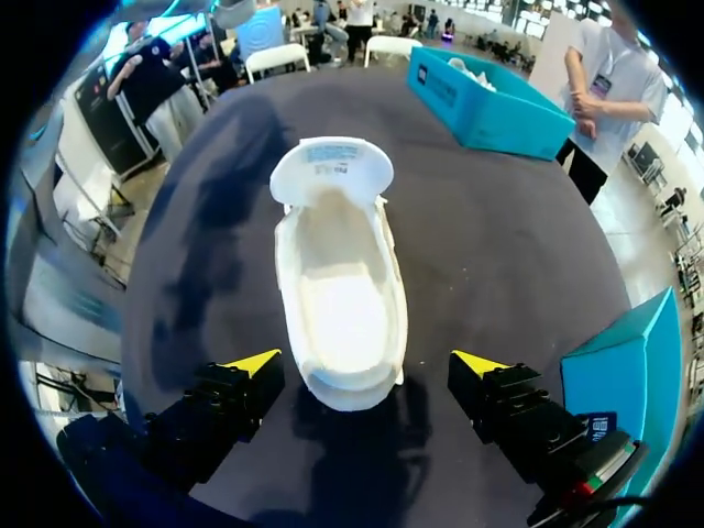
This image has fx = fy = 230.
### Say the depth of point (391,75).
56.2cm

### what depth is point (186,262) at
25.9cm

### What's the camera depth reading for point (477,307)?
24.7cm

